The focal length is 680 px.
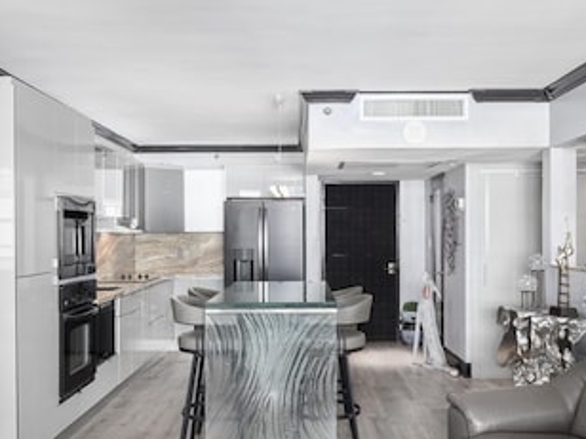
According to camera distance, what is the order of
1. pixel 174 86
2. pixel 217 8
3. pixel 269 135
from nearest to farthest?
pixel 217 8, pixel 174 86, pixel 269 135

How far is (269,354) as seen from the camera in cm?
407

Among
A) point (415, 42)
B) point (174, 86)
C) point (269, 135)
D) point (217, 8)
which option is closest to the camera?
point (217, 8)

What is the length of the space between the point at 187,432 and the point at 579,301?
9.90 feet

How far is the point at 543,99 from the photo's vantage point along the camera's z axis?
18.9 feet

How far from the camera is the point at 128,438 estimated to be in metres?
4.78

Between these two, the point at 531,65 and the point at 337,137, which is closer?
the point at 531,65

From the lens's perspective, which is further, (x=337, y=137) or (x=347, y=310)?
(x=337, y=137)

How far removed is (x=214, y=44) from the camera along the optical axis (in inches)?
167

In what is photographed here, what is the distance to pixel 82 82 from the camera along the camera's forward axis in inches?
209

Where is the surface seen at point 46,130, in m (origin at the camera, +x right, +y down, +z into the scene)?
(-1.52, -0.55, 4.29)

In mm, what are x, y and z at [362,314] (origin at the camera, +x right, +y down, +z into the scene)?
(459, 625, 4446)

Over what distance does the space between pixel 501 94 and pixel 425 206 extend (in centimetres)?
313

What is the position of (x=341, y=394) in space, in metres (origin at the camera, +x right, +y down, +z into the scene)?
(0.35, 1.26, 4.88)

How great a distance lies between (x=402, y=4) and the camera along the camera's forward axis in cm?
354

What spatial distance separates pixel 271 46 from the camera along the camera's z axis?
4.30m

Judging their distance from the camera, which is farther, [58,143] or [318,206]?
[318,206]

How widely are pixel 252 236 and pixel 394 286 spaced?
2071 millimetres

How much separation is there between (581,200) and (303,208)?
3.43m

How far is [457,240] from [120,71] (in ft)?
12.4

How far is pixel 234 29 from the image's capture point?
12.9 ft

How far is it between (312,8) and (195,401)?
2603mm

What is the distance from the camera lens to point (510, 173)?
21.7ft
